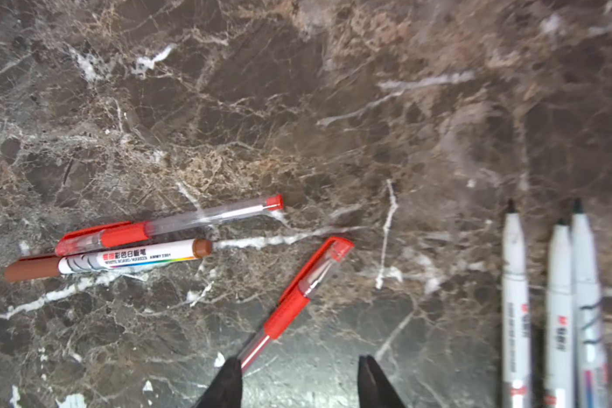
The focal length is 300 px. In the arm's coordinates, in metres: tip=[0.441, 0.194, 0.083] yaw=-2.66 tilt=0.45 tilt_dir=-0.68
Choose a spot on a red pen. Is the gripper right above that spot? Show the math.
Red pen: pixel (331, 254)
Going straight down, the gripper lands at: (317, 274)
Gap right in the image ~ 0.008 m
Gap up in the image ~ 0.011 m
Image right, in the arm's axes = (cos(yaw), sin(yaw)) = (cos(-2.66), sin(-2.66)) = (-0.886, -0.463)
Image up, in the arm's axes = (-sin(yaw), cos(yaw)) = (0.463, -0.886)
Move = gap right * image right + gap up * image up = 0.008 * (-0.886, -0.463) + 0.011 * (0.463, -0.886) = (-0.002, -0.013) m
Target = tip + move = (0.441, 0.194) + (-0.002, -0.013) = (0.439, 0.181) m
Distance to move = sqrt((-0.002)**2 + (-0.013)**2) = 0.013 m
Lined up (within 0.02 m)? 0.013 < 0.02, so yes
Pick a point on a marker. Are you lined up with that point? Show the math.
Marker: pixel (515, 282)
Going straight down, the gripper lands at: (317, 274)
Gap right in the image ~ 0.095 m
Gap up in the image ~ 0.002 m
Image right, in the arm's axes = (cos(yaw), sin(yaw)) = (cos(-2.66), sin(-2.66)) = (-0.886, -0.463)
Image up, in the arm's axes = (-sin(yaw), cos(yaw)) = (0.463, -0.886)
Move = gap right * image right + gap up * image up = 0.095 * (-0.886, -0.463) + 0.002 * (0.463, -0.886) = (-0.083, -0.046) m
Target = tip + move = (0.441, 0.194) + (-0.083, -0.046) = (0.358, 0.148) m
Distance to move = sqrt((-0.083)**2 + (-0.046)**2) = 0.095 m
Lined up (within 0.02 m)? 0.095 >= 0.02, so no
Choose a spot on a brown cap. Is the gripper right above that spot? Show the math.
Brown cap: pixel (30, 267)
Going straight down, the gripper lands at: (317, 274)
Gap right in the image ~ -0.184 m
Gap up in the image ~ -0.005 m, ignoring height (the point only appears above the landing spot because of the viewpoint)
Image right, in the arm's axes = (cos(yaw), sin(yaw)) = (cos(-2.66), sin(-2.66)) = (-0.886, -0.463)
Image up, in the arm's axes = (-sin(yaw), cos(yaw)) = (0.463, -0.886)
Move = gap right * image right + gap up * image up = -0.184 * (-0.886, -0.463) + (-0.005) * (0.463, -0.886) = (0.161, 0.090) m
Target = tip + move = (0.441, 0.194) + (0.161, 0.090) = (0.602, 0.284) m
Distance to move = sqrt(0.161**2 + 0.090**2) = 0.184 m
Lined up (within 0.02 m)? 0.184 >= 0.02, so no
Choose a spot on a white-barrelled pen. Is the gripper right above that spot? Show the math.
White-barrelled pen: pixel (558, 294)
Going straight down, the gripper lands at: (317, 274)
Gap right in the image ~ 0.113 m
Gap up in the image ~ -0.002 m
Image right, in the arm's axes = (cos(yaw), sin(yaw)) = (cos(-2.66), sin(-2.66)) = (-0.886, -0.463)
Image up, in the arm's axes = (-sin(yaw), cos(yaw)) = (0.463, -0.886)
Move = gap right * image right + gap up * image up = 0.113 * (-0.886, -0.463) + (-0.002) * (0.463, -0.886) = (-0.101, -0.051) m
Target = tip + move = (0.441, 0.194) + (-0.101, -0.051) = (0.340, 0.143) m
Distance to move = sqrt((-0.101)**2 + (-0.051)**2) = 0.113 m
Lined up (within 0.02 m)? 0.113 >= 0.02, so no
